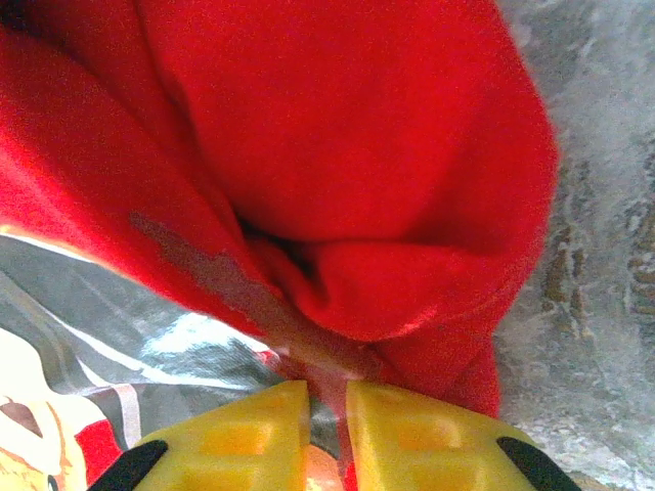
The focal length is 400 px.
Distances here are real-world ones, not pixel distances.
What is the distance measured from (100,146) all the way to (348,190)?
4.2 cm

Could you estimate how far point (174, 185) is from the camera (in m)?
0.07

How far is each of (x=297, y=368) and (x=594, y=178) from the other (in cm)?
6.5

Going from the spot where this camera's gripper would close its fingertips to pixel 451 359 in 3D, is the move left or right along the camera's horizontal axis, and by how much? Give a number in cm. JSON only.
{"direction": "right", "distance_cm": 2.2}

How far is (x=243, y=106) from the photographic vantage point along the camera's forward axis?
0.07 meters

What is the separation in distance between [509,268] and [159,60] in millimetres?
66

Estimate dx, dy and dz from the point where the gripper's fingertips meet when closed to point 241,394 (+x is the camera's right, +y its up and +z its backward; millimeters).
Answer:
(-22, -1, -3)

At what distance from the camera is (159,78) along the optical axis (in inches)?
2.58

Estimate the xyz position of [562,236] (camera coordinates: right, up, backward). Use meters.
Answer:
(0.037, 0.001, -0.063)

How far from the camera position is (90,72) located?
6.6cm

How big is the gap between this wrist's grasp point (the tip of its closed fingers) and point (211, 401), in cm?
3.2

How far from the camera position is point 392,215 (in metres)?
0.07

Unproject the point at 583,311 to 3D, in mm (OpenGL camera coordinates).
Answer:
(43, -11, -67)

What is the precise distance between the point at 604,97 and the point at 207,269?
6.7cm

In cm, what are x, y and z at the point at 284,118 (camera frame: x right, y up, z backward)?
(-0.7, 2.1, -6.4)

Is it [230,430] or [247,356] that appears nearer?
[230,430]

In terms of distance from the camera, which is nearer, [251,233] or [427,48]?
[427,48]

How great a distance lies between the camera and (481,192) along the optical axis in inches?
2.46

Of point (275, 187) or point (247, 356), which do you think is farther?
point (247, 356)

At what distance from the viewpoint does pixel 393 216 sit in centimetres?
6.8

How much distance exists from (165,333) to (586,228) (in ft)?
0.30

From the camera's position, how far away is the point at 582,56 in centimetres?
5.1

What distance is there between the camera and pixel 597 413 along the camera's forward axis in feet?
0.25
